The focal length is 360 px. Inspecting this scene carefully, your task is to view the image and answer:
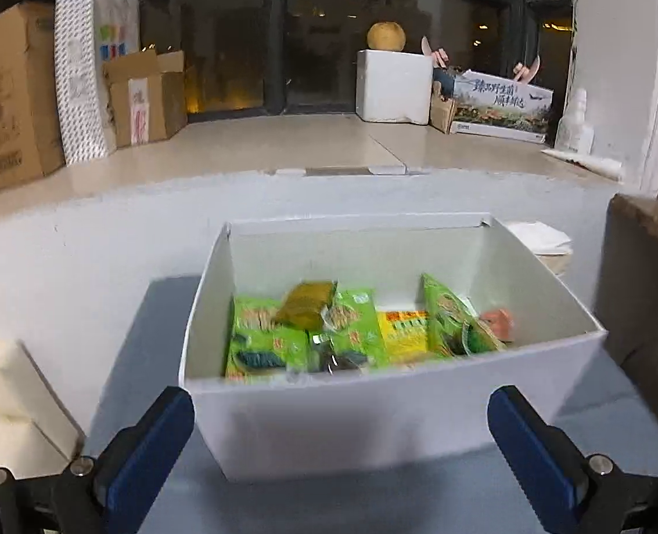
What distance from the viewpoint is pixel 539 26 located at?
0.762 m

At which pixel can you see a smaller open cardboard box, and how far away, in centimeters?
(147, 96), 62.9 centimeters

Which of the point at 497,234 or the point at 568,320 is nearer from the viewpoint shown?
the point at 568,320

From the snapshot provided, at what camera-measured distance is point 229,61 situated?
82.8cm

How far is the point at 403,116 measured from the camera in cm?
79.1

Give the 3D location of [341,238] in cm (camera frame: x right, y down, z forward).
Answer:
(1.3, -2.9, 36.0)

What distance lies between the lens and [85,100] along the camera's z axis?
0.551 m

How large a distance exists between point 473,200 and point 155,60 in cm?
66.9

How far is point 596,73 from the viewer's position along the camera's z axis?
1.878 ft

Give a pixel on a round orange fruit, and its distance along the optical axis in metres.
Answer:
(387, 38), 0.719 metres

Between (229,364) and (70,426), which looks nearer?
(229,364)

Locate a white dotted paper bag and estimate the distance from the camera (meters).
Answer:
[86, 70], 0.519 meters

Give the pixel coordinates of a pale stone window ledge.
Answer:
[246, 154]

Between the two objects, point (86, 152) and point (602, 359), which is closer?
point (602, 359)

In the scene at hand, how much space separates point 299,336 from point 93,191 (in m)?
0.383

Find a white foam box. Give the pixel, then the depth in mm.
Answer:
(394, 84), 747 mm

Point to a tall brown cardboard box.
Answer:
(11, 96)

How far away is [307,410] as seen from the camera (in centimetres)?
18.6

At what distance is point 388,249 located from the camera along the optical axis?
372mm

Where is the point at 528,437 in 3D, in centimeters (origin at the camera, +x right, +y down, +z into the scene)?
(5.4, 4.6, 7.7)

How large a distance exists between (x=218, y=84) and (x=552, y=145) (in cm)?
91.3

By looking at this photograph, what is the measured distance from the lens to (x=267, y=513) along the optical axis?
0.210 meters

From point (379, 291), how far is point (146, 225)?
332 millimetres
